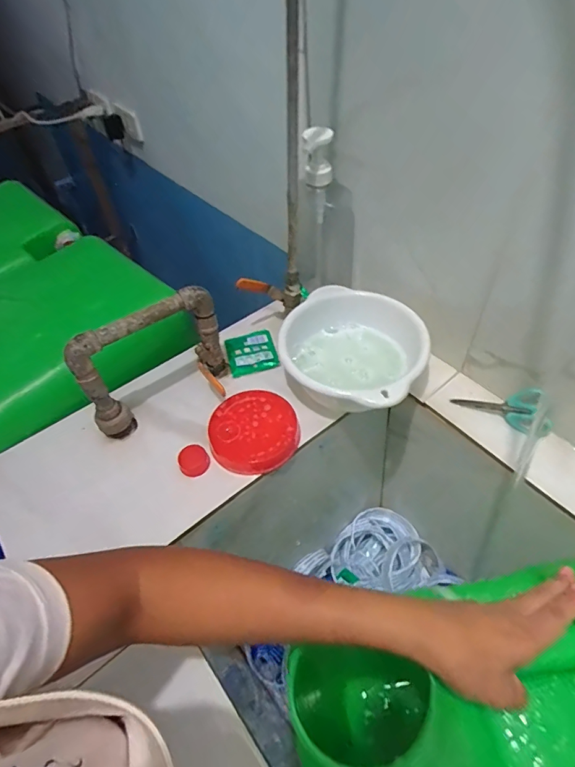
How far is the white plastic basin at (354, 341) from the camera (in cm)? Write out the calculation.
Edge pixels: (276, 349), (431, 349)
Physical span ≈ 21.9 cm
Apparent span = 431 - 276 = 155 px
Focal length ≈ 440 px
Depth = focal length * physical span / apparent span = 440 * 21.9 / 155 = 62.2 cm
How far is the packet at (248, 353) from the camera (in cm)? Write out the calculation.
Edge pixels: (227, 360), (275, 348)
Physical span ≈ 7.9 cm
Apparent span = sqrt((275 - 227)^2 + (360 - 348)^2) = 49 px
Depth = focal length * physical span / apparent span = 440 * 7.9 / 49 = 70.9 cm
